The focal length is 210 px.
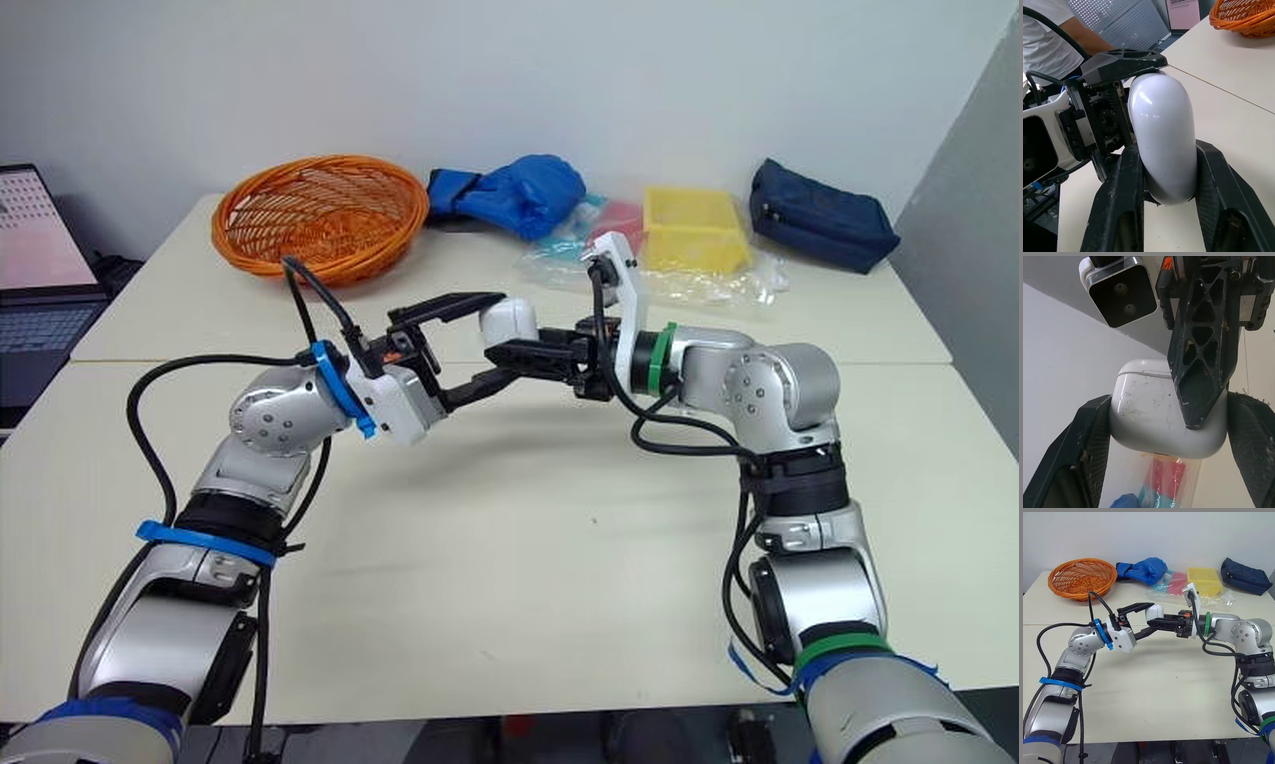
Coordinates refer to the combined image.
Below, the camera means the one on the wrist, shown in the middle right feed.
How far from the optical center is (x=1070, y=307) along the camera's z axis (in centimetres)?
84.2

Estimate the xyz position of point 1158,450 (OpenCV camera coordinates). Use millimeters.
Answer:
(4, 30, 89)

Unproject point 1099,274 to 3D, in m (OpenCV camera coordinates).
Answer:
(-0.031, -0.068, 0.131)

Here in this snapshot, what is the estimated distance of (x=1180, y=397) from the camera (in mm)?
83

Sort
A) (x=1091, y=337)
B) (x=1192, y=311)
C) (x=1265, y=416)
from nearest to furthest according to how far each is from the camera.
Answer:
(x=1265, y=416), (x=1192, y=311), (x=1091, y=337)

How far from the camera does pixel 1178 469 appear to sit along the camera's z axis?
438mm

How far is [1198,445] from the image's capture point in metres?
0.082

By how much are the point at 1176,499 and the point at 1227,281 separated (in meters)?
0.405

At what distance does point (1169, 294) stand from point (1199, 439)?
0.225ft

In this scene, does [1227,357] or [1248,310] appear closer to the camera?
[1227,357]

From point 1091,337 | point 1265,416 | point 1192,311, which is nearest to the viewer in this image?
point 1265,416

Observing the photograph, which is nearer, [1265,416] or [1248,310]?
[1265,416]

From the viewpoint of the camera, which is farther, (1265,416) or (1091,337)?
(1091,337)

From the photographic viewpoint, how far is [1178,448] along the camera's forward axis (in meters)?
0.085

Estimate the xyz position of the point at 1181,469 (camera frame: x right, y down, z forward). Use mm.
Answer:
(68, 184, 432)

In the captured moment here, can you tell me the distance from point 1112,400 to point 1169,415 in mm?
27

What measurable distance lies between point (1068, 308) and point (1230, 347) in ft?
2.949

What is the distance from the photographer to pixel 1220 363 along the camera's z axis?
0.078m

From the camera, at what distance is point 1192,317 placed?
0.088 meters

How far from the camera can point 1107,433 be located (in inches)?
3.57

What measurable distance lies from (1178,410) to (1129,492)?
563mm

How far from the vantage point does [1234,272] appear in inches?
3.49

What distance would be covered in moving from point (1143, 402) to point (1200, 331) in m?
0.039
